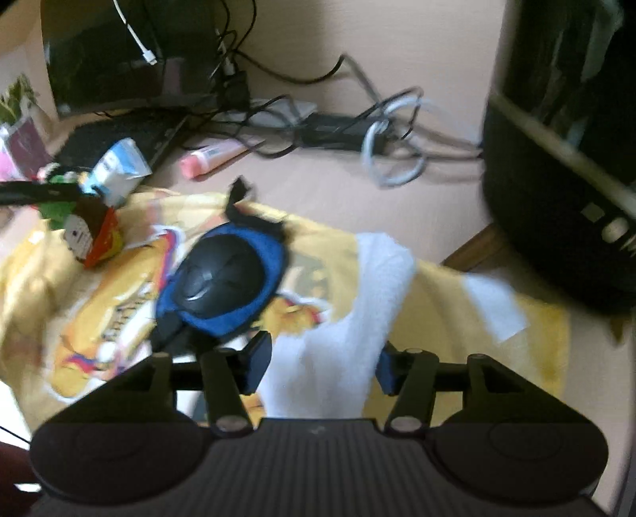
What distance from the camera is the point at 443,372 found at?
0.285 feet

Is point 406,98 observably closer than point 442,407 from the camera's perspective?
No

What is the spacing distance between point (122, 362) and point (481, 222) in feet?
1.201

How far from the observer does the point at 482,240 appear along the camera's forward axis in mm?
213

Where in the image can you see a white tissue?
(353, 318)

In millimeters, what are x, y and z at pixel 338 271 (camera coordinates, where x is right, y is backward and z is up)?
(15, -243, -1)

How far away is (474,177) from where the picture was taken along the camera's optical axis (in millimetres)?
323

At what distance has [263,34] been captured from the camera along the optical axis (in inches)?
13.42

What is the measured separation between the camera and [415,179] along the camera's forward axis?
32.2 centimetres

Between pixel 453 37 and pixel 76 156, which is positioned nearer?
pixel 453 37

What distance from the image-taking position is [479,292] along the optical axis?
0.218m

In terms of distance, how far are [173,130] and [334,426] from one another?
1.473ft

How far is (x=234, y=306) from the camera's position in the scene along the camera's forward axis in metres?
0.217

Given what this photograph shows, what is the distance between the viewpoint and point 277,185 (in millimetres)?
327

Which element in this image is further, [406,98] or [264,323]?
[406,98]

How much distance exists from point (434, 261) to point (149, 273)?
0.266m

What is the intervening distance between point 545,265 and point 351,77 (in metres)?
0.348

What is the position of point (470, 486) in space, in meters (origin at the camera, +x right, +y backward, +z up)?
(0.024, -0.034, -0.035)
